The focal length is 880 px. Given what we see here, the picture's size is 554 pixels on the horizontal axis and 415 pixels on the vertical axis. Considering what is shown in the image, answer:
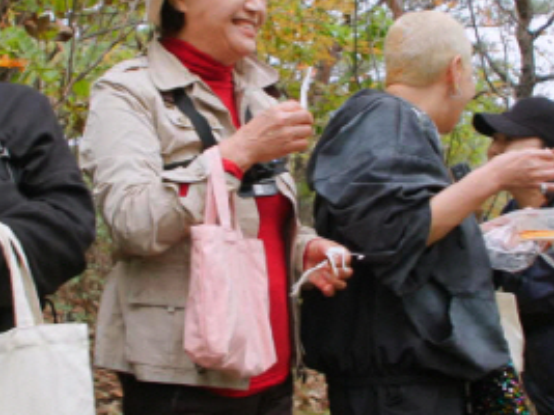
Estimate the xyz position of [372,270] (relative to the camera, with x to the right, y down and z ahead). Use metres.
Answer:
(0.25, 0.17, 2.31)

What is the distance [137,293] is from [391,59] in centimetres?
108

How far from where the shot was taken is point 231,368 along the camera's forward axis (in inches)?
76.5

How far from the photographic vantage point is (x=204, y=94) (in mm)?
2256

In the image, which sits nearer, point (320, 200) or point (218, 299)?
point (218, 299)

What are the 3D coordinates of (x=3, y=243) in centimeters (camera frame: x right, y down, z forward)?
(-50, 7, 158)

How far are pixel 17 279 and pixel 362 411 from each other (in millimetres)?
1119

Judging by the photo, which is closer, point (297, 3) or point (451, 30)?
point (451, 30)

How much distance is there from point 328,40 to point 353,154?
5.50 m

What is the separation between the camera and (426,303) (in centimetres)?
232

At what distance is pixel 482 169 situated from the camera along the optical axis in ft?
7.69

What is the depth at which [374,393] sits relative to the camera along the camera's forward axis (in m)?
2.33

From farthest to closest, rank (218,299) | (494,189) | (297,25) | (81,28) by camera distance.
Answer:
1. (297,25)
2. (81,28)
3. (494,189)
4. (218,299)

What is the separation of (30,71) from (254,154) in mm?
1633

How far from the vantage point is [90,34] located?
3.69m

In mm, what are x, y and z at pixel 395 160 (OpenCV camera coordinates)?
(317, -127, 2365)

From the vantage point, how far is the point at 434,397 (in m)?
2.33

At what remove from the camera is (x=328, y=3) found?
786 centimetres

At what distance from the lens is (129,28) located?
3861 millimetres

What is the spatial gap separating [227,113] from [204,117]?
0.31 feet

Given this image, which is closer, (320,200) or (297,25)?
(320,200)

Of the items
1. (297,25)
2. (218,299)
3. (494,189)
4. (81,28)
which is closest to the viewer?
(218,299)

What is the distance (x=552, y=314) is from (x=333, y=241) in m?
0.85
